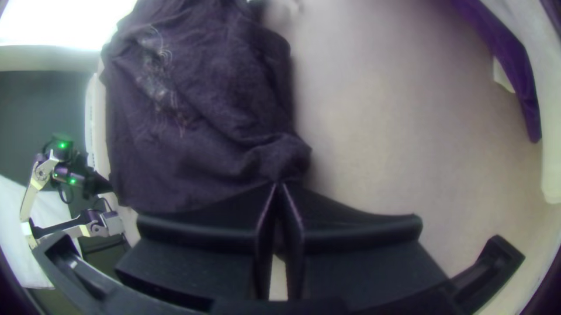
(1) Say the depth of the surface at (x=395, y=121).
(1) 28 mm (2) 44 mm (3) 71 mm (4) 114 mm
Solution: (4) 114 mm
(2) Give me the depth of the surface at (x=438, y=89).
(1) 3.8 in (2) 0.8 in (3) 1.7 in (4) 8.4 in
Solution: (1) 3.8 in
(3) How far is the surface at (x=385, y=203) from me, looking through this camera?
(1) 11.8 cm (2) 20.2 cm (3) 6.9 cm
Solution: (1) 11.8 cm
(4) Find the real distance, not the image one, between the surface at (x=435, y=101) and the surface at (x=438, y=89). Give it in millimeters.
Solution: 9 mm
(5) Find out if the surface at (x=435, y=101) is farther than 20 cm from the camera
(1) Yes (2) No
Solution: (2) No
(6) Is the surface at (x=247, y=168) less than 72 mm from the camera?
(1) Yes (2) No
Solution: (2) No
